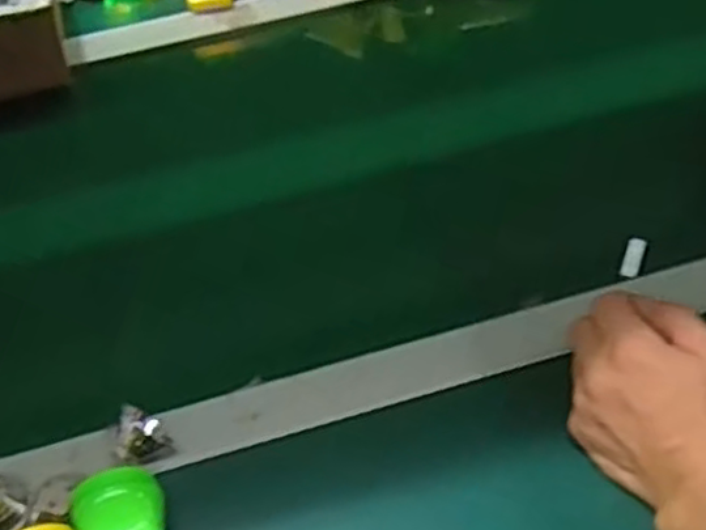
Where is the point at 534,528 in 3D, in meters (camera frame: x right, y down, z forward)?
(0.104, 0.155, 0.544)

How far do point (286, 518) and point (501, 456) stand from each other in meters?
0.142

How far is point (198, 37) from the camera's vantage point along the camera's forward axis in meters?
0.911

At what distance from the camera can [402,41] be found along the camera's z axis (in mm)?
1022

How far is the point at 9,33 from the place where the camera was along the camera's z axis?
0.774 meters

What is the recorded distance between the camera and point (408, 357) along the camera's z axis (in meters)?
0.633

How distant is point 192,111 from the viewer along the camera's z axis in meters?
1.004

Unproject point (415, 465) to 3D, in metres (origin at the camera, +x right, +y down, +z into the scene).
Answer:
(0.037, 0.127, 0.577)

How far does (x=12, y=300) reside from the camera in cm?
86.2

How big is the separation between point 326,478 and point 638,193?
0.571 m

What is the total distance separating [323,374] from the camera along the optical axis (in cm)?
61.4

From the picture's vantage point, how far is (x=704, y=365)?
1.758 ft

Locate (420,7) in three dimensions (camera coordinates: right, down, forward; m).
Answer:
(0.066, -0.272, 0.992)

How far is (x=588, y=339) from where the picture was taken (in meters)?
0.569

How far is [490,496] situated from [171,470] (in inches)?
7.70
